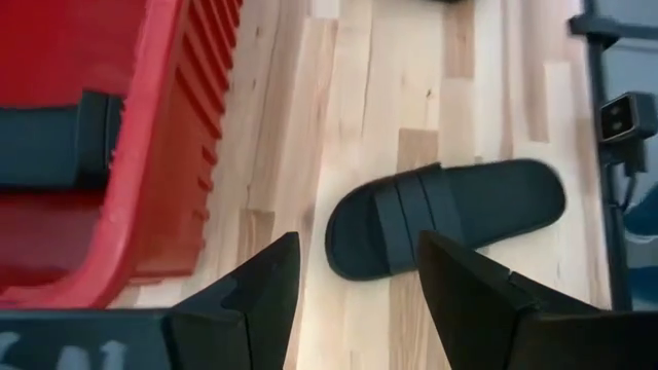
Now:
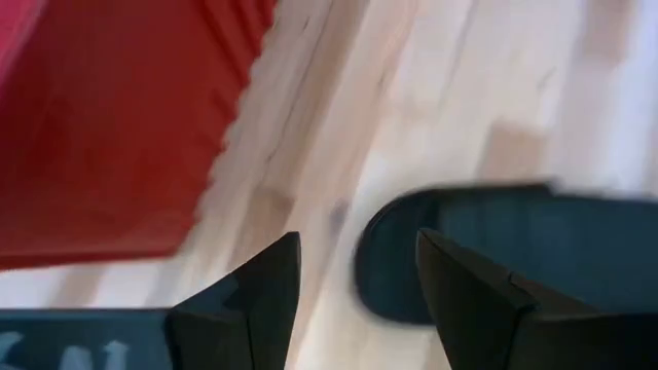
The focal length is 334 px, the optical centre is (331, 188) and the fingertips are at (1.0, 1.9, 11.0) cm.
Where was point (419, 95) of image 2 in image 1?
[347, 119]
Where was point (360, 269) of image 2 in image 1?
[331, 249]
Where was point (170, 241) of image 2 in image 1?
[186, 265]
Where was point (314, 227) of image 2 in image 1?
[292, 229]
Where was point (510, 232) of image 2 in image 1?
[420, 201]
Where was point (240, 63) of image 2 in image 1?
[212, 121]
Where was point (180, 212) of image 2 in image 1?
[190, 242]
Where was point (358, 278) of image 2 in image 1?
[331, 255]
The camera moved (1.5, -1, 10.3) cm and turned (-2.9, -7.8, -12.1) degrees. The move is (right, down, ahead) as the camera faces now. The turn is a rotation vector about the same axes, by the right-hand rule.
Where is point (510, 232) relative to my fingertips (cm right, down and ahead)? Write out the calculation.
Match in image 1: (420, 201)
Lens distortion: small
Corrected for the turn = (420, 201) rotated by (2.9, 7.8, 12.1) degrees = (467, 209)
Disparity in x = 467 - 510 = -43 px
Pixels from centre = 467 - 331 = 136 px
Depth = (focal length × move right - pixels from centre × move ahead) / disparity = (334 × 1.5 - 136 × 10.3) / (-43) = (501 - 1400.8) / (-43) = -899.8 / (-43) = 20.9 cm
Right of the camera = (x - centre x) × depth / focal length = (510 - 331) × 20.9 / 334 = 11.2 cm
Down from the camera = (y - centre y) × depth / focal length = (232 - 188) × 20.9 / 334 = 2.8 cm
From the fingertips = (right, down, depth) - fingertips = (11.2, 2.8, 20.9) - (1.0, 1.9, 11.0) = (10.2, 0.9, 9.9) cm
Between the fingers? no
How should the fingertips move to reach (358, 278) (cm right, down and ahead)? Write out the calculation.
Match in image 1: (331, 255)
Lens distortion: small
Corrected for the turn = (331, 255) rotated by (2.9, 7.8, 12.1) degrees = (364, 241)
Disparity in y = 241 - 278 = -37 px
Pixels from centre = 241 - 188 = 53 px
Depth = (focal length × move down - pixels from centre × move ahead) / disparity = (334 × (-1) - 53 × 10.3) / (-37) = (-334 - 545.9) / (-37) = -879.9 / (-37) = 23.8 cm
Right of the camera = (x - centre x) × depth / focal length = (358 - 331) × 23.8 / 334 = 1.9 cm
Down from the camera = (y - centre y) × depth / focal length = (278 - 188) × 23.8 / 334 = 6.4 cm
From the fingertips = (right, down, depth) - fingertips = (1.9, 6.4, 23.8) - (1.0, 1.9, 11.0) = (0.9, 4.5, 12.8) cm
Between the fingers? no
